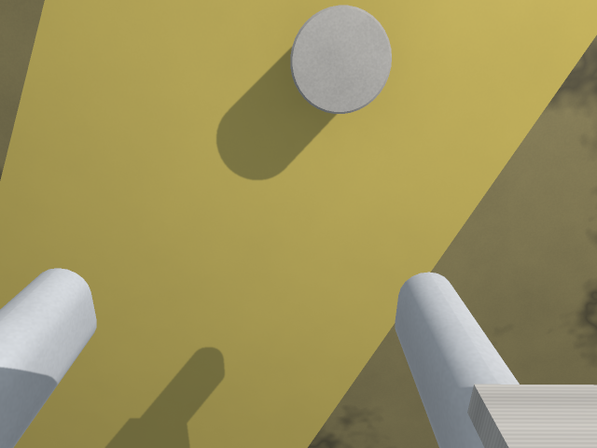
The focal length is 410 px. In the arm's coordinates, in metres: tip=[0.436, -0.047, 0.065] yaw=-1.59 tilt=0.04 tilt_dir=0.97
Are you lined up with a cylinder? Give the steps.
Cylinder: pixel (340, 59)
Where the gripper would land: (276, 188)
Error right in the picture: about 0.024 m
Error up in the picture: about 0.056 m
Picture right, in the arm's axes = (cos(yaw), sin(yaw)) = (cos(-1.59), sin(-1.59)) = (-0.019, -1.000)
Picture up, in the arm's axes = (-sin(yaw), cos(yaw)) = (1.000, -0.019)
Move = error right * picture right + error up * picture up = 0.024 * (-0.019, -1.000) + 0.056 * (1.000, -0.019) = (0.056, -0.025) m
Goal = tip + move = (0.436, -0.047) + (0.056, -0.025) = (0.492, -0.072) m
Distance to move = sqrt(0.056^2 + (-0.025)^2) = 0.061 m
Lined up (within 0.02 m)? 0.061 >= 0.02, so no
